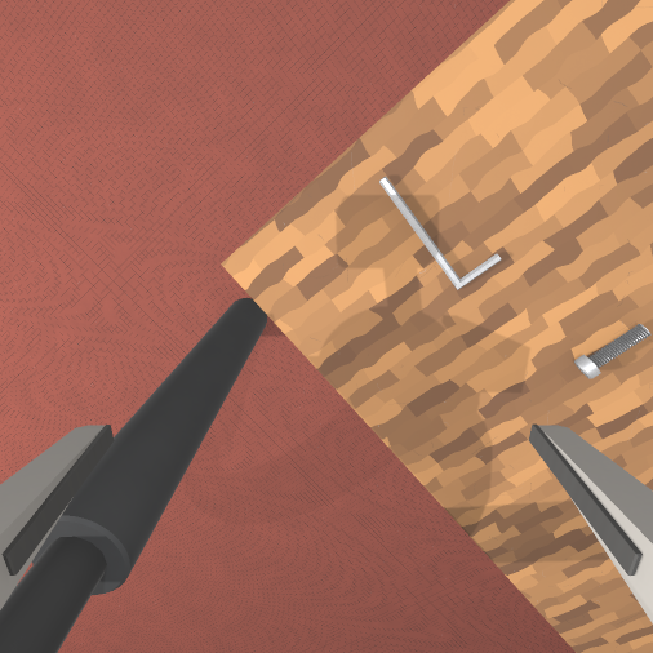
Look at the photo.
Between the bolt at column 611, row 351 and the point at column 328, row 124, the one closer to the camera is the bolt at column 611, row 351.
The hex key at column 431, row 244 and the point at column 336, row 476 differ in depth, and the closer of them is the hex key at column 431, row 244.
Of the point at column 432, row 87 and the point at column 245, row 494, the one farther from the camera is the point at column 245, row 494.
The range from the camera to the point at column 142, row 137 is 85.5 centimeters.
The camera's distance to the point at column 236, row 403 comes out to 104.8 centimeters.
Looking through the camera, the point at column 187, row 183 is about 88.1 centimeters away.
